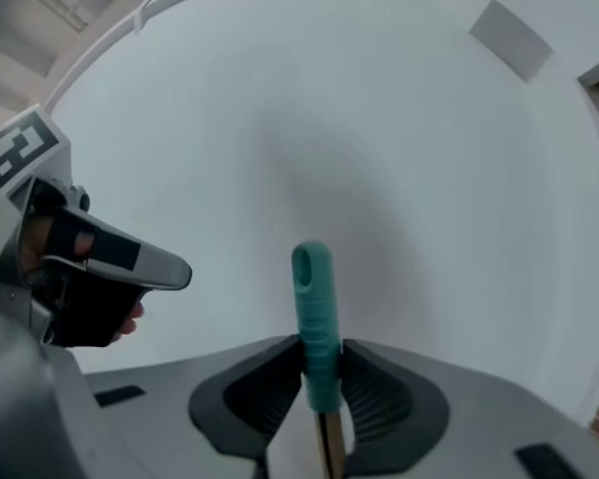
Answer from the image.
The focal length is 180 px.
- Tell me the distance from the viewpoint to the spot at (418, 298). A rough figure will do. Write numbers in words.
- twenty-five centimetres
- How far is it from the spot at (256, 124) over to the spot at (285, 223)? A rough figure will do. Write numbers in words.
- nineteen centimetres
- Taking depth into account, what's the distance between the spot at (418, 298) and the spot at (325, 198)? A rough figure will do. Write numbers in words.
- twenty-two centimetres
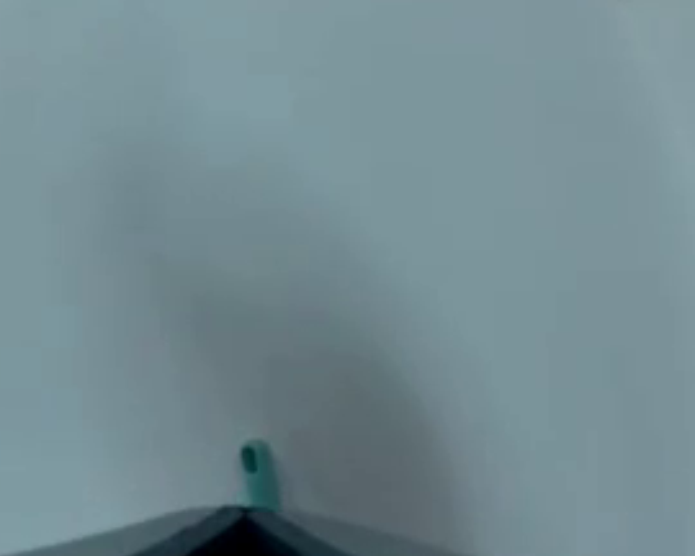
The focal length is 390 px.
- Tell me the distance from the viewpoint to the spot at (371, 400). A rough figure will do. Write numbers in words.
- thirty centimetres
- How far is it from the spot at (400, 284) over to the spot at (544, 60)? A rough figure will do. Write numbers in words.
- thirty-four centimetres
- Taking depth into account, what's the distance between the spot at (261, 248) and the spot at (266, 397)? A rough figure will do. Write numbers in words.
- eleven centimetres
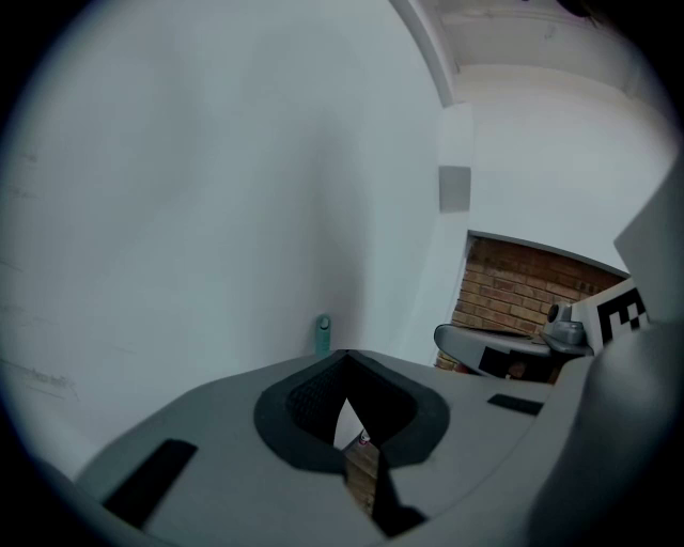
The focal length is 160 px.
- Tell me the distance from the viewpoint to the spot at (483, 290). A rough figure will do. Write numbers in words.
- seventy-one centimetres
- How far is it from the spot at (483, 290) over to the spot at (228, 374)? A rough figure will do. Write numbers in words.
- one hundred six centimetres
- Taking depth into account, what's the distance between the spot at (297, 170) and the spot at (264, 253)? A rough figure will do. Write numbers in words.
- ten centimetres
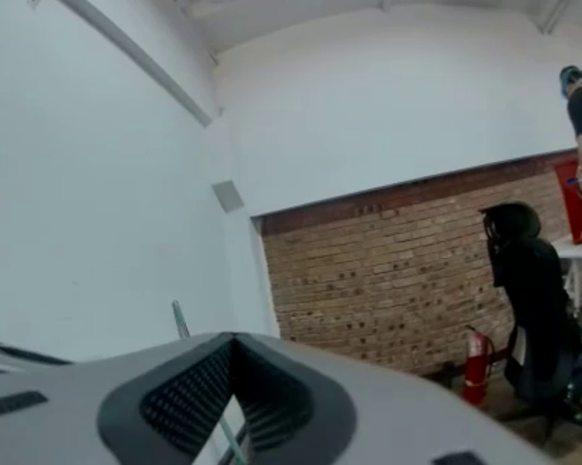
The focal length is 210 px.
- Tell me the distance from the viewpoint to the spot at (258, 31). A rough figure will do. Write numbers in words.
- one hundred fifty centimetres
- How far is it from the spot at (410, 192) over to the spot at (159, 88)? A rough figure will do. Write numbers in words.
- one hundred sixty-nine centimetres
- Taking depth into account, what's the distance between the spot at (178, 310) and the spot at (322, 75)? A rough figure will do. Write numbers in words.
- one hundred eighty-four centimetres
